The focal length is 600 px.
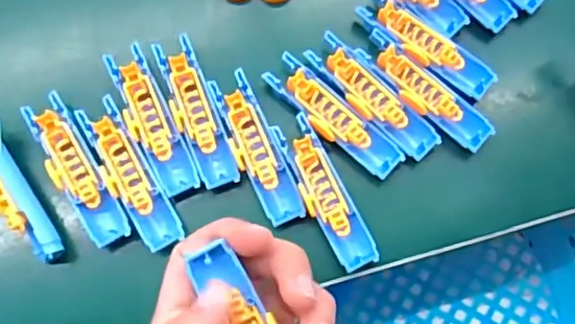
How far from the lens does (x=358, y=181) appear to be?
29.4cm

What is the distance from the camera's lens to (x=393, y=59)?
0.959 feet

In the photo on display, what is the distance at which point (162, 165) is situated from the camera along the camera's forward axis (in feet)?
0.942

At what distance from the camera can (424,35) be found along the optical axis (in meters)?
0.295

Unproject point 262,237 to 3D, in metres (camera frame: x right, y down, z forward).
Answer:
(-0.008, 0.027, 0.219)

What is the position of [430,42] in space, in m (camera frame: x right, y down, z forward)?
(0.072, -0.059, 0.294)

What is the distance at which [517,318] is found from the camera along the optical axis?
0.380 meters

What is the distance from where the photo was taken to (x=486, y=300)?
15.06 inches

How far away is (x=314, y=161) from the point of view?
0.282 meters

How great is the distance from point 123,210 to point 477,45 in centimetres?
19.8

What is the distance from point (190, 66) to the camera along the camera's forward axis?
29.5cm

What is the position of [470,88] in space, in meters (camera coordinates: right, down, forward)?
(0.092, -0.037, 0.297)

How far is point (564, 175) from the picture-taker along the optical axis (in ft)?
0.961

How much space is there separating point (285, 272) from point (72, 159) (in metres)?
0.129
